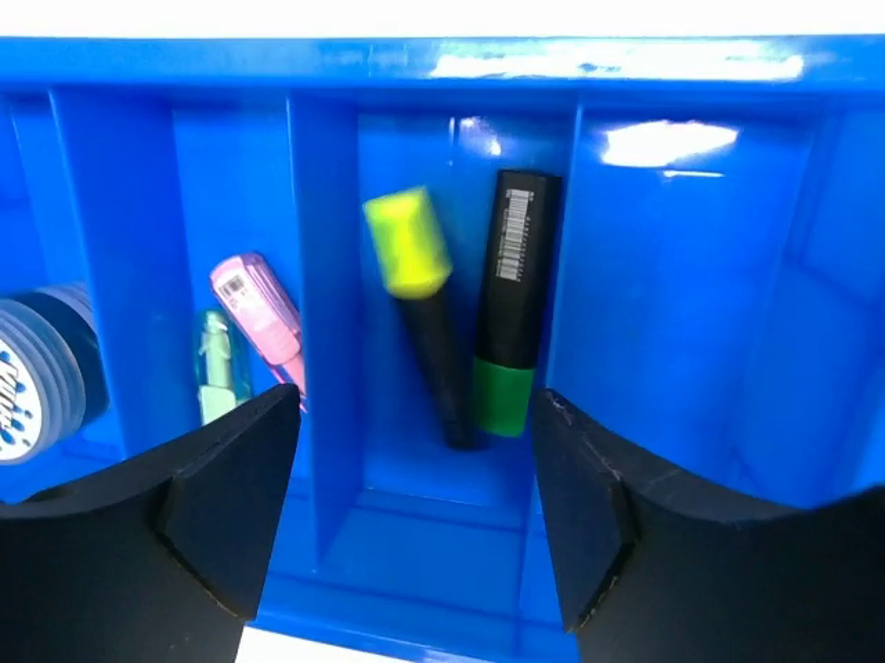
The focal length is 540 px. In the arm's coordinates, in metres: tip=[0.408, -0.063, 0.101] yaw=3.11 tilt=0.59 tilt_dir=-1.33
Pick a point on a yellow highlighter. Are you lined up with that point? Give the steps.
Yellow highlighter: at (422, 325)
Spot straight below the gripper: (449, 327)
Gap right in the image: about -0.009 m
Gap up in the image: about 0.002 m
Image right, in the arm's axes = (cos(yaw), sin(yaw)) = (cos(3.11), sin(3.11)) = (-1.000, 0.032)
Image up, in the arm's axes = (-sin(yaw), cos(yaw)) = (-0.032, -1.000)
Move = gap right * image right + gap up * image up = -0.009 * (-1.000, 0.032) + 0.002 * (-0.032, -1.000) = (0.009, -0.002) m
Goal = tip + move = (0.408, -0.063) + (0.009, -0.002) = (0.417, -0.065) m
Length of the move = sqrt(0.009^2 + (-0.002)^2) = 0.009 m
Lined up (within 0.02 m)? 0.009 < 0.02, so yes
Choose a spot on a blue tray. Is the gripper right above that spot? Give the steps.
Blue tray: at (415, 62)
Spot straight below the gripper: (449, 327)
Gap right in the image: about 0.001 m
Gap up in the image: about 0.084 m
Image right, in the arm's axes = (cos(yaw), sin(yaw)) = (cos(3.11), sin(3.11)) = (-1.000, 0.032)
Image up, in the arm's axes = (-sin(yaw), cos(yaw)) = (-0.032, -1.000)
Move = gap right * image right + gap up * image up = 0.001 * (-1.000, 0.032) + 0.084 * (-0.032, -1.000) = (-0.004, -0.084) m
Goal = tip + move = (0.408, -0.063) + (-0.004, -0.084) = (0.404, -0.147) m
Length of the move = sqrt((-0.004)^2 + (-0.084)^2) = 0.084 m
Lined up (within 0.02 m)? 0.084 >= 0.02, so no
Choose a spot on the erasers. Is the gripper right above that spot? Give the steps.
Erasers: at (256, 311)
Spot straight below the gripper: (449, 327)
Gap right in the image: about -0.085 m
Gap up in the image: about 0.000 m
Image right, in the arm's axes = (cos(yaw), sin(yaw)) = (cos(3.11), sin(3.11)) = (-1.000, 0.032)
Image up, in the arm's axes = (-sin(yaw), cos(yaw)) = (-0.032, -1.000)
Move = gap right * image right + gap up * image up = -0.085 * (-1.000, 0.032) + 0.000 * (-0.032, -1.000) = (0.085, -0.003) m
Goal = tip + move = (0.408, -0.063) + (0.085, -0.003) = (0.493, -0.066) m
Length of the move = sqrt(0.085^2 + (-0.003)^2) = 0.085 m
Lined up (within 0.02 m)? 0.085 >= 0.02, so no
